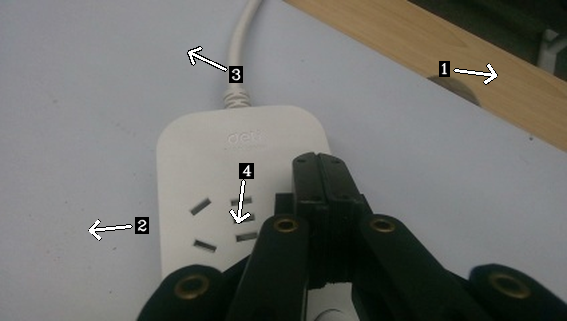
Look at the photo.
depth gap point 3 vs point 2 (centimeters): 4.6
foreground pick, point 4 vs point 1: point 4
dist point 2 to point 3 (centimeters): 10.6
